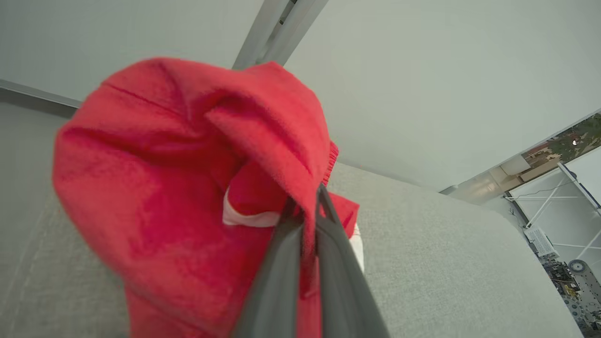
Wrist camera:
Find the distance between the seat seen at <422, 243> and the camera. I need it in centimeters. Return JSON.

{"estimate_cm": 27}

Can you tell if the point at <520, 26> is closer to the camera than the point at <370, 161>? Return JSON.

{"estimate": true}

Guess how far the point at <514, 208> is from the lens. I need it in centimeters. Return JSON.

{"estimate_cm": 285}

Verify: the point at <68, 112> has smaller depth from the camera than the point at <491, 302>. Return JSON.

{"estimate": false}

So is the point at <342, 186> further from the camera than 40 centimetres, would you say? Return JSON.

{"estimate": false}

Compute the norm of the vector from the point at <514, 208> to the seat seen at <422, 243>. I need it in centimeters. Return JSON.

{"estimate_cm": 367}

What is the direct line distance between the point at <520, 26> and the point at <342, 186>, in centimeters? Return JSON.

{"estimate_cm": 50}

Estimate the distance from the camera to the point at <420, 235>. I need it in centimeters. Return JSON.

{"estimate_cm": 28}

